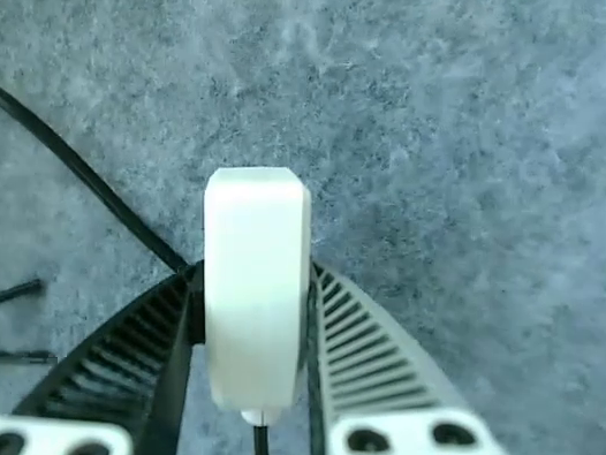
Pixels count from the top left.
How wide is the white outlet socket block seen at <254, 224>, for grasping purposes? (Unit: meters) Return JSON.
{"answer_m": 0.02}
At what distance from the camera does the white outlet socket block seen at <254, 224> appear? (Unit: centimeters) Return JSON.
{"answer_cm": 10}
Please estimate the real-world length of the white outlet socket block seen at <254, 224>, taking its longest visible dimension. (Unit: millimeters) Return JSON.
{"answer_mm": 57}
